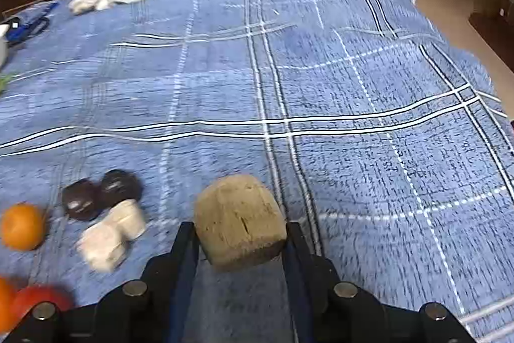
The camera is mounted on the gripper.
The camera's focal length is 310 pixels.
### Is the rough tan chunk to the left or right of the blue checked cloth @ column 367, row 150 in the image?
left

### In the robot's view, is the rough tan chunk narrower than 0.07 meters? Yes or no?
Yes

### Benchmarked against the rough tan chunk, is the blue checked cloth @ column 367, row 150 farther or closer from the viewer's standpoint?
farther

